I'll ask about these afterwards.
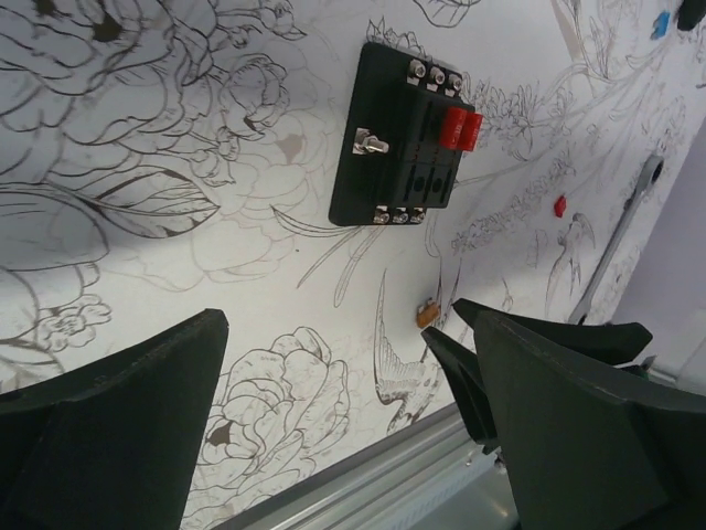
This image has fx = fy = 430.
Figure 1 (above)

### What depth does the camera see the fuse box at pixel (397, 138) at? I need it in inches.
8.1 inches

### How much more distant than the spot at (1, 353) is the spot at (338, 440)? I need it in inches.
6.4 inches

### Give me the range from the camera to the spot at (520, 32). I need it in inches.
10.1 inches

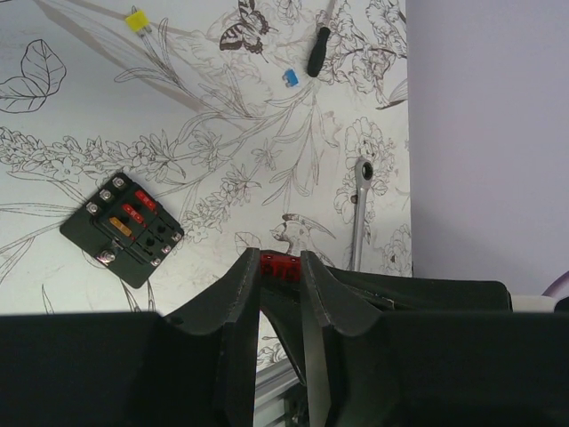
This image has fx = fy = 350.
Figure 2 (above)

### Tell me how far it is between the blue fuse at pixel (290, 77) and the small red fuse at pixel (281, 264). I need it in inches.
13.7 inches

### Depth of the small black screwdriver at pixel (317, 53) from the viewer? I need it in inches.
17.9 inches

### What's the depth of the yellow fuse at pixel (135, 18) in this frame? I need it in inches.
12.3 inches

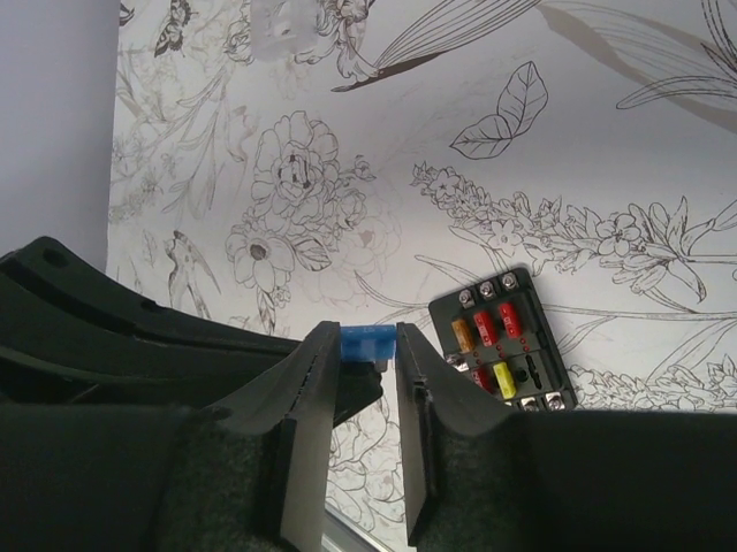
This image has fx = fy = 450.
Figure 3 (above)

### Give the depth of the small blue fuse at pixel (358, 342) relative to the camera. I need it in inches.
6.0 inches

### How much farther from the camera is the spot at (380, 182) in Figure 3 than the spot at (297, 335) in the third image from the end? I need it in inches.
3.6 inches

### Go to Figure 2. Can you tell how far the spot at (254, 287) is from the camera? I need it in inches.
3.9 inches

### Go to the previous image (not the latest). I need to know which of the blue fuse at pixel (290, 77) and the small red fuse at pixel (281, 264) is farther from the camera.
the blue fuse

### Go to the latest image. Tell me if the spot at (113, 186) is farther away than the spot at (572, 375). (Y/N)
Y

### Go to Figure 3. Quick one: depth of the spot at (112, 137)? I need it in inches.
24.7 inches

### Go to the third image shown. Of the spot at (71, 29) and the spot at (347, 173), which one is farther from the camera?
the spot at (71, 29)

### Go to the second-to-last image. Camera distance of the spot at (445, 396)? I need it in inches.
1.2 inches

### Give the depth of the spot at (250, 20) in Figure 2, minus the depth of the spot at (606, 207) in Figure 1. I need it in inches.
-2.9 inches

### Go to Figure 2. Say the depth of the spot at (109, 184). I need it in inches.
11.9 inches

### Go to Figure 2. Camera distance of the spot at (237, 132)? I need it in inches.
15.5 inches

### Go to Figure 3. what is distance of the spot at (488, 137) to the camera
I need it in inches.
10.9 inches

